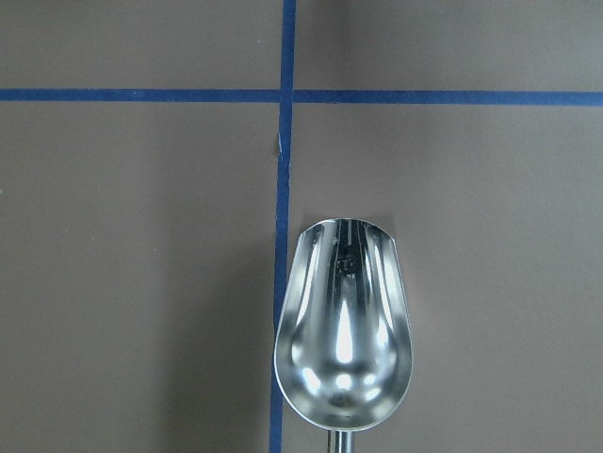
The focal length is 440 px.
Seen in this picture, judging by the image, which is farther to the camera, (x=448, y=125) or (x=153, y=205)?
(x=153, y=205)

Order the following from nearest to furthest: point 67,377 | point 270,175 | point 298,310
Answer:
point 298,310 → point 270,175 → point 67,377

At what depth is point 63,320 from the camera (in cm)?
36.6

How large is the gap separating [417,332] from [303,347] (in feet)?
0.30

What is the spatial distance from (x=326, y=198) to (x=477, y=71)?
0.482 ft

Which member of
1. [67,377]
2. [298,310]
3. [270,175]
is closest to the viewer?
[298,310]

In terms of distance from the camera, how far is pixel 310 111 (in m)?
0.34

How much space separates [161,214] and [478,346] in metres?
0.27

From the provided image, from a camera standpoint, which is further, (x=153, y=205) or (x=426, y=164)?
(x=153, y=205)

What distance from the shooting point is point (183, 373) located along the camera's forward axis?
35.8 cm

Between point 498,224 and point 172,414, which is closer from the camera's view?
point 498,224

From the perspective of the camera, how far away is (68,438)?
370 mm

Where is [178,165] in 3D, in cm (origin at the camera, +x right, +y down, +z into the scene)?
(-10.0, -4.8, 35.1)

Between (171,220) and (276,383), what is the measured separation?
15.7 cm

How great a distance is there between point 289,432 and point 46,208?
0.27 m

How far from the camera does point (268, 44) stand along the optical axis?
33.9cm

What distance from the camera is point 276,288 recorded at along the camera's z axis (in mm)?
348

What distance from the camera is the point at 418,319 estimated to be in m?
0.34

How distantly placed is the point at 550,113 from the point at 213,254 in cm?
27.8

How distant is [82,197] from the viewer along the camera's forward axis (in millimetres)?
360

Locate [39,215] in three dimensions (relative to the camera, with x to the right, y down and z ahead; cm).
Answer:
(-22.1, -0.8, 36.4)

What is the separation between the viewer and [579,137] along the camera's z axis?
1.054ft

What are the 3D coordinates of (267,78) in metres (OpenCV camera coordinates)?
(-0.028, -0.114, 0.340)
